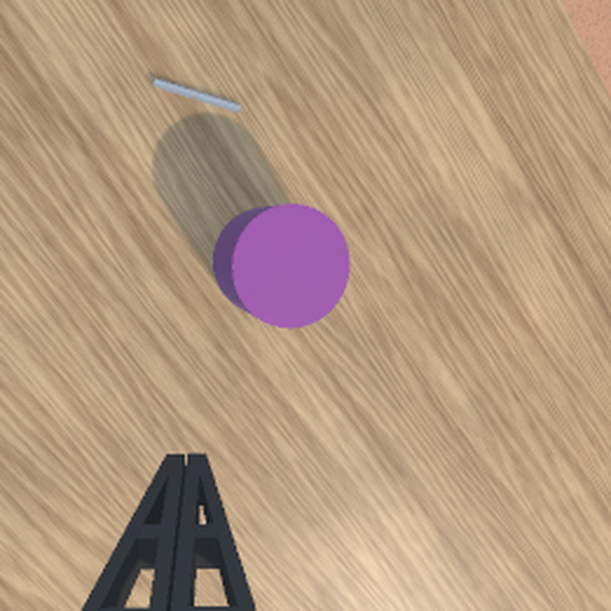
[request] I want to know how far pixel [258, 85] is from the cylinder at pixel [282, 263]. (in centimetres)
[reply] 8
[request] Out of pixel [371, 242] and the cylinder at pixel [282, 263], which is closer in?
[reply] cylinder at pixel [282, 263]
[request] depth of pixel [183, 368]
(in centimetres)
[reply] 21
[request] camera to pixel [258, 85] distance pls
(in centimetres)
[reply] 21
